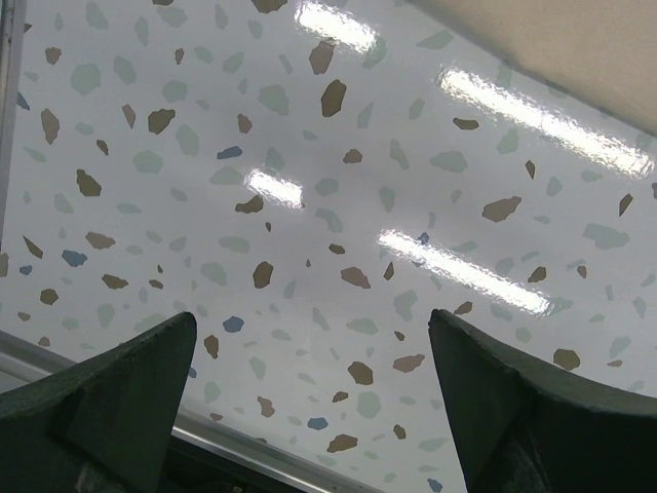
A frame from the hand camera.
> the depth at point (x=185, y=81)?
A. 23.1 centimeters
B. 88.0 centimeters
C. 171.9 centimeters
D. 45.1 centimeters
A
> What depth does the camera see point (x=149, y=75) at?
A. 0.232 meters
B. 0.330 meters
A
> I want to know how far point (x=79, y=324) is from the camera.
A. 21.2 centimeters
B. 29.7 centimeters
B
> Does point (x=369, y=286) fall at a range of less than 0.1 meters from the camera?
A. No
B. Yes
A
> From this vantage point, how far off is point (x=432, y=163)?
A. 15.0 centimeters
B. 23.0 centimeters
B
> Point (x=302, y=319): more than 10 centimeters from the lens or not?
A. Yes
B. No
A
